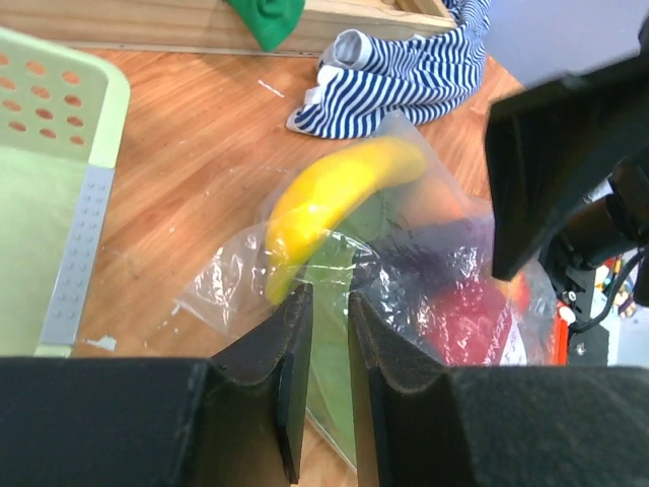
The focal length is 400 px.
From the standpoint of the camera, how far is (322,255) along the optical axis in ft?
0.70

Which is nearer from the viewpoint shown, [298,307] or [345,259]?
[298,307]

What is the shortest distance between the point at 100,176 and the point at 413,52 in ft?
1.20

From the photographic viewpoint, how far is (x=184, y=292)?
0.25 meters

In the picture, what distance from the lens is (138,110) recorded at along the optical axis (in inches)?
11.45

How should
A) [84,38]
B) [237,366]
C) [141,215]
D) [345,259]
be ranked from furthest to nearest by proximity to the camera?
1. [84,38]
2. [141,215]
3. [345,259]
4. [237,366]

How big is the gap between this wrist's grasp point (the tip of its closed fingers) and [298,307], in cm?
3.3

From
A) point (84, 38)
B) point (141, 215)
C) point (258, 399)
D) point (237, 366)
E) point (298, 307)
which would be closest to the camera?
point (258, 399)

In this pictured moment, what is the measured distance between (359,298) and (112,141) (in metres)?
0.14

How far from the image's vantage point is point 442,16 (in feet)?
1.51

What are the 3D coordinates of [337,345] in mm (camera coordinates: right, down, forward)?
(3, 50, 200)

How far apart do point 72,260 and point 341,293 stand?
0.12 metres

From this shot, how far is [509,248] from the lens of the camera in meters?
0.19

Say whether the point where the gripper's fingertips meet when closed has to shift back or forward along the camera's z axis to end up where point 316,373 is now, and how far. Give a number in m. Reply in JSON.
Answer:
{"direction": "forward", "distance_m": 0.049}

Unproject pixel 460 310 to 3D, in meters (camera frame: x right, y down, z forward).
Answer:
(0.080, 0.039, 0.244)

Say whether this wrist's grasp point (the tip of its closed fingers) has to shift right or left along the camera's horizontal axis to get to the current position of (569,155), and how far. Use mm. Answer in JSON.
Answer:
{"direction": "right", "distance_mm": 93}

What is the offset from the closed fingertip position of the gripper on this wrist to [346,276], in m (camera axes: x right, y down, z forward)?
(0.009, -0.003, 0.062)

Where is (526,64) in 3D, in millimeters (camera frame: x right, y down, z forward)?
(318, -296, 635)

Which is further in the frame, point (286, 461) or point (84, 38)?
point (84, 38)

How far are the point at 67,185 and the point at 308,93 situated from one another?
191mm

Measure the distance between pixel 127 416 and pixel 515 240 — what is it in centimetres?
18.3

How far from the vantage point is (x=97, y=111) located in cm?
21.5

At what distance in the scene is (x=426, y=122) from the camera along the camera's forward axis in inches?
17.41

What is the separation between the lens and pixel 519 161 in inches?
6.81

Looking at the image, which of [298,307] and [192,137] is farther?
[192,137]

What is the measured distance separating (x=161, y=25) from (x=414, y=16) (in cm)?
26.6

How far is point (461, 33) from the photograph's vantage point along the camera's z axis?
0.45 metres
